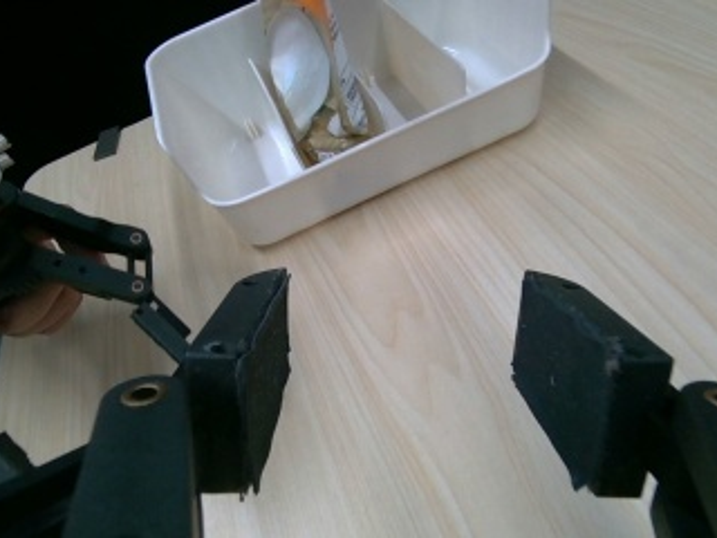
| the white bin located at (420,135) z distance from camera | 29 cm |
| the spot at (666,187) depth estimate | 27 cm |
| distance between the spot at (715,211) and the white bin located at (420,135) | 16 cm |
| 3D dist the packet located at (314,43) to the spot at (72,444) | 27 cm |
